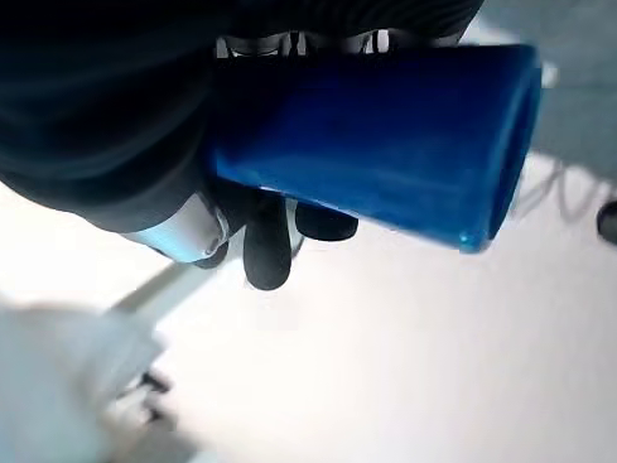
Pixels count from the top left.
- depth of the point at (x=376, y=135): 8.0 cm.
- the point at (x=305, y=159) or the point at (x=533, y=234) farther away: The point at (x=533, y=234).
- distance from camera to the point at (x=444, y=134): 7.7 cm.
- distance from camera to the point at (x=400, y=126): 7.9 cm.
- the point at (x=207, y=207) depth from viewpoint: 9.3 cm.
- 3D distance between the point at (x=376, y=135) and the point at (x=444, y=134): 1.2 cm.
